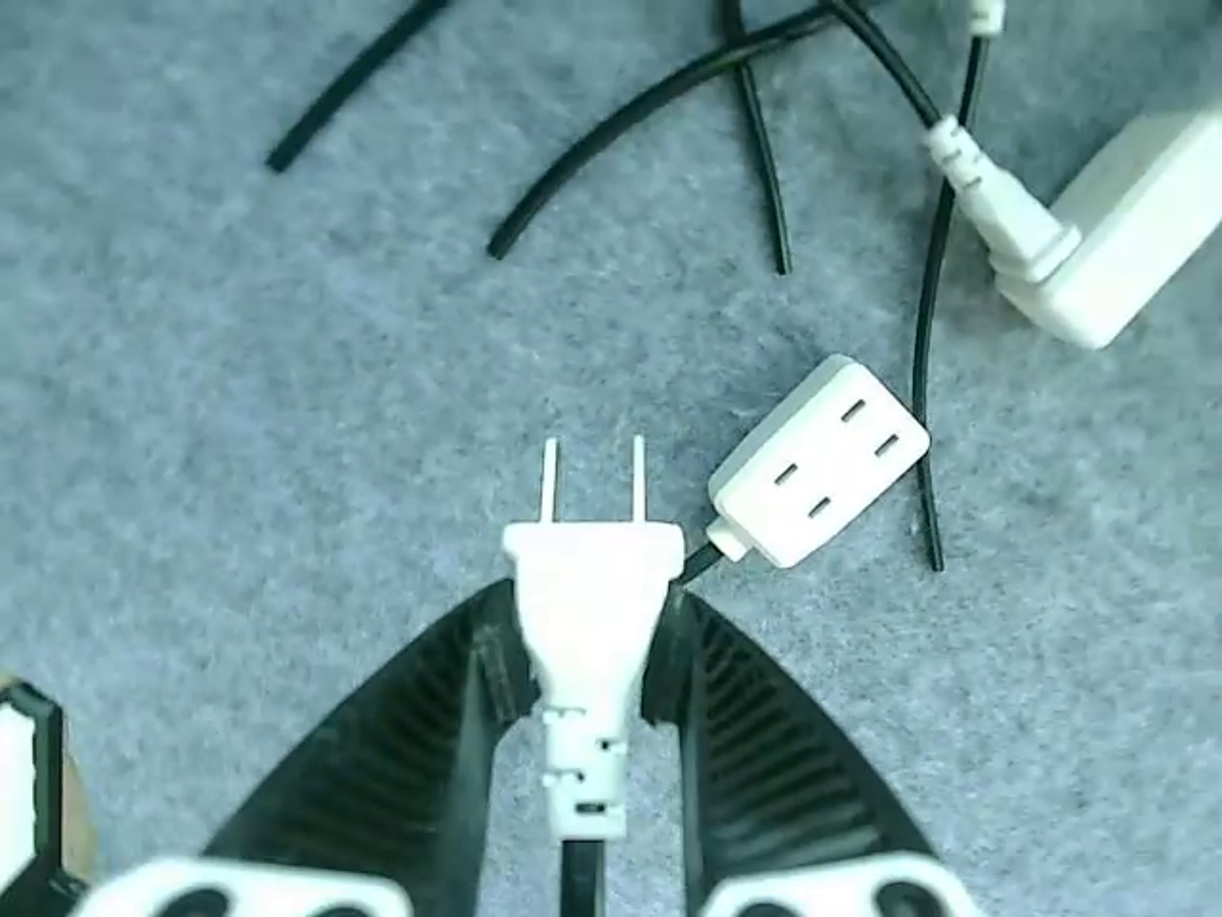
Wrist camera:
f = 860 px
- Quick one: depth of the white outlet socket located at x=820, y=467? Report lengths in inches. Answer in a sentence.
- The estimated depth of the white outlet socket located at x=820, y=467 from the camera is 7.8 in.
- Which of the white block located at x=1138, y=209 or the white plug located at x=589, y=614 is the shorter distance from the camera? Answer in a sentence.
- Out of the white block located at x=1138, y=209 and the white plug located at x=589, y=614, closest to the camera is the white plug.
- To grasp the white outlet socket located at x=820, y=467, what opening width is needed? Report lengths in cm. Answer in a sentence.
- To grasp the white outlet socket located at x=820, y=467, the gripper must open about 3.1 cm.
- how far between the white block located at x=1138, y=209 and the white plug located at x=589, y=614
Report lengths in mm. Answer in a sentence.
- The straight-line distance between the white block located at x=1138, y=209 and the white plug located at x=589, y=614 is 140 mm.
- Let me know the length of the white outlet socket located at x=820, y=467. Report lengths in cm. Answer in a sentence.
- Lengthwise, the white outlet socket located at x=820, y=467 comes in at around 5.5 cm.
